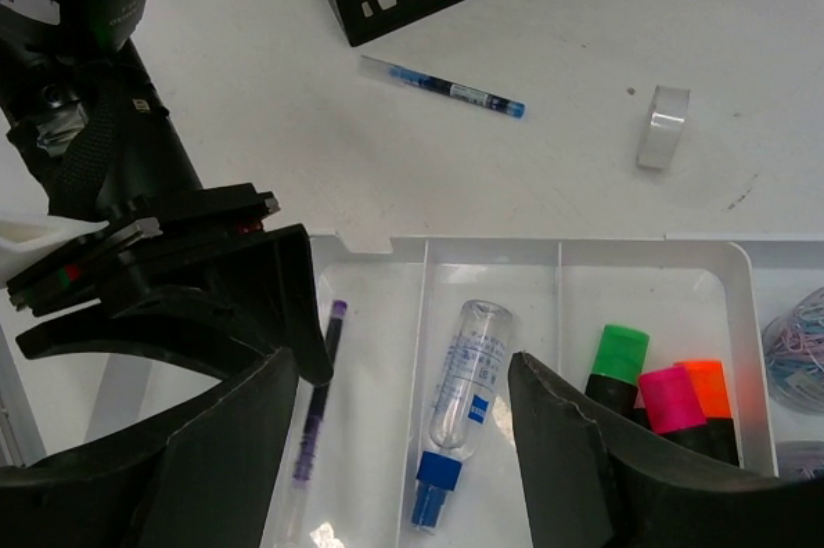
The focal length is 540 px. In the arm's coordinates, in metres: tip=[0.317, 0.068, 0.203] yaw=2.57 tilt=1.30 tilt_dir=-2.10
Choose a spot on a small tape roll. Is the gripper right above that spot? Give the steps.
Small tape roll: pixel (668, 110)
Going straight down, the gripper lands at: (448, 452)
Error right in the image: about 0.139 m
Error up in the image: about 0.199 m
Image right, in the arm's axes = (cos(yaw), sin(yaw)) = (cos(2.57), sin(2.57)) = (-0.841, 0.541)
Image up, in the arm's axes = (-sin(yaw), cos(yaw)) = (-0.541, -0.841)
Move = error right * image right + error up * image up = 0.139 * (-0.841, 0.541) + 0.199 * (-0.541, -0.841) = (-0.225, -0.092) m
New position = tip + move = (0.317, 0.068) + (-0.225, -0.092) = (0.092, -0.024) m
Distance to move = sqrt((-0.225)^2 + (-0.092)^2) = 0.243 m
Lined up (within 0.02 m)? 0.243 >= 0.02, so no
